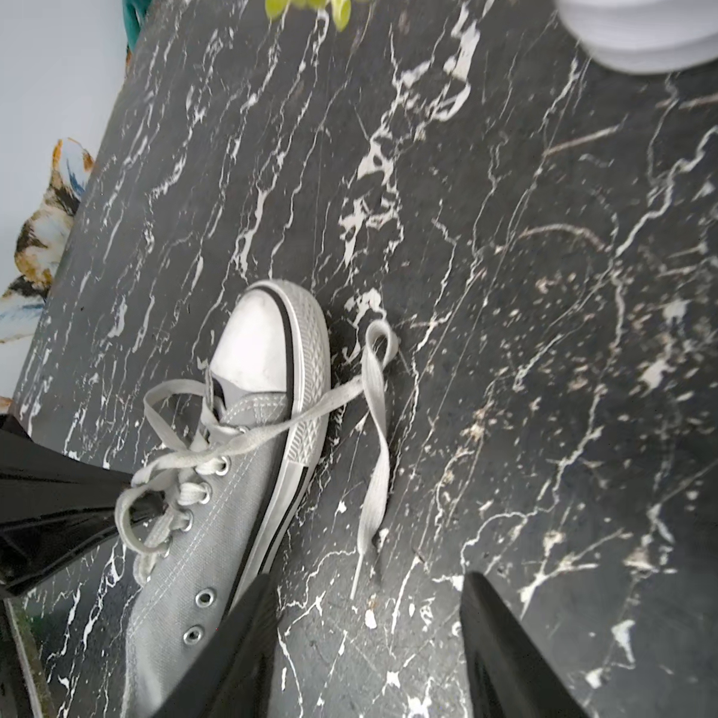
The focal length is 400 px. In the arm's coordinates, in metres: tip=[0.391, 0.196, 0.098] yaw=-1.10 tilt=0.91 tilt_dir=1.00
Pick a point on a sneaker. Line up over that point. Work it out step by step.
Sneaker: pixel (229, 480)
Where the gripper would land: (499, 552)
Gap right in the picture: about -0.120 m
Gap up in the picture: about 0.027 m
Picture right, in the arm's axes = (cos(yaw), sin(yaw)) = (cos(-1.10), sin(-1.10)) = (0.454, -0.891)
Picture up, in the arm's axes = (-sin(yaw), cos(yaw)) = (0.891, 0.454)
Move = gap right * picture right + gap up * picture up = -0.120 * (0.454, -0.891) + 0.027 * (0.891, 0.454) = (-0.030, 0.119) m
Target = tip + move = (0.391, 0.196) + (-0.030, 0.119) = (0.361, 0.315) m
Distance to move = sqrt((-0.030)^2 + 0.119^2) = 0.123 m
Lined up before the move (within 0.02 m)? 0.123 >= 0.02, so no
